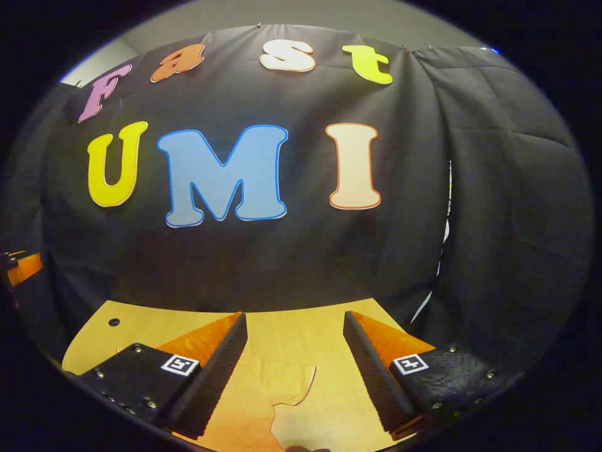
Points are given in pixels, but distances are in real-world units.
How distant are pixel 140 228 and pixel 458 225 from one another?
3.497 feet

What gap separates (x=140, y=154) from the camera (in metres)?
0.440

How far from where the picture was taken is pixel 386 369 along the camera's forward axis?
6.4 cm

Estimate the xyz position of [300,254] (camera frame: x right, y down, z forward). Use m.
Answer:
(-0.001, 0.100, 0.618)

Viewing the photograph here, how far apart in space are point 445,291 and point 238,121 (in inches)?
37.24

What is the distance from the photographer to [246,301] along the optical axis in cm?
62.9

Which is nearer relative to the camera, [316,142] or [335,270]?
[316,142]

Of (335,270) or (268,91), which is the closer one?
(268,91)

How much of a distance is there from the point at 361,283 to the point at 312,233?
0.287 m

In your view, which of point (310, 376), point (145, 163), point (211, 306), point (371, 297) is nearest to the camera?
point (310, 376)

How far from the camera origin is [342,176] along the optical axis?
1.881 feet

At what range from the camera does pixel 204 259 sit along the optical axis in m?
0.567

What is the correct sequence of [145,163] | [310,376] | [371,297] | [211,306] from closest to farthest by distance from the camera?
1. [310,376]
2. [145,163]
3. [211,306]
4. [371,297]

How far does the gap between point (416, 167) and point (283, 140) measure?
44.2cm

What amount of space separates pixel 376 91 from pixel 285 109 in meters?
0.328

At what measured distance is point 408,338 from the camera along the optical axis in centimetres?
9.0

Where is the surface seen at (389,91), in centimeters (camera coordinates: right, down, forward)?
(31.0, -53.0, 50.1)

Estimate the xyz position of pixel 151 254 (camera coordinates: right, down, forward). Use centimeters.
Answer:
(-48.9, 10.2, 52.1)

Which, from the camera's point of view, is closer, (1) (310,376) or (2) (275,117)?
(1) (310,376)

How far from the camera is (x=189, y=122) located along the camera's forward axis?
0.449 metres

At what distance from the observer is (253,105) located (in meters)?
0.471

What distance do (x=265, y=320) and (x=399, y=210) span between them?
60.4cm

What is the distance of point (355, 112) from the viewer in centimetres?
51.7
